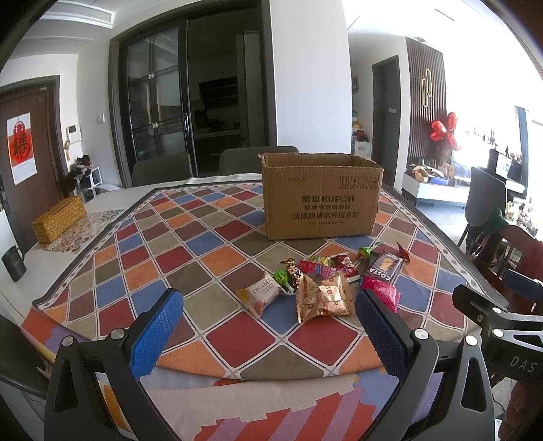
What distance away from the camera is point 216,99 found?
3.022 metres

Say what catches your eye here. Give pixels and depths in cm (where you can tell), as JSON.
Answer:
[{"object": "open cardboard box", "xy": [321, 199], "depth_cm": 36.9}, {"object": "white DENMA packet", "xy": [261, 293], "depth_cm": 27.0}, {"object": "pink bag", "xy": [381, 295]}, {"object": "woven yellow box", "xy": [57, 218]}, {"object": "dark COSTA packet", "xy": [382, 267], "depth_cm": 30.2}, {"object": "dark mug", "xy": [13, 263]}]

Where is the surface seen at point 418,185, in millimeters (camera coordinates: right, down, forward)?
(1718, -525, 1919)

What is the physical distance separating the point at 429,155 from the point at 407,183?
597mm

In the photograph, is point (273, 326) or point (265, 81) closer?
point (273, 326)

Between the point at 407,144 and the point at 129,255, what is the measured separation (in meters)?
2.915

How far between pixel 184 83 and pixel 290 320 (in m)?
1.881

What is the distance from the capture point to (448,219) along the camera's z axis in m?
1.893

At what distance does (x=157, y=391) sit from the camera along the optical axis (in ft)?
0.523

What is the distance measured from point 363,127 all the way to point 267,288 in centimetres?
410.4

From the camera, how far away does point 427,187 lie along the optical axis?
189.3cm

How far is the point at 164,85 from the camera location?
4.398ft

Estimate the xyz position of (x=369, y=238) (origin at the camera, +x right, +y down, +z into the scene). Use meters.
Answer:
(0.215, 0.016, 0.410)

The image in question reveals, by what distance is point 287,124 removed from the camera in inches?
56.16

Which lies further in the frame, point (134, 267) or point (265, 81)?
point (265, 81)

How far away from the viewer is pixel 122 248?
419 millimetres

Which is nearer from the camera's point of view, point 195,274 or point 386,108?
point 195,274

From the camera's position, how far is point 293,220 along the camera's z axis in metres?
0.392
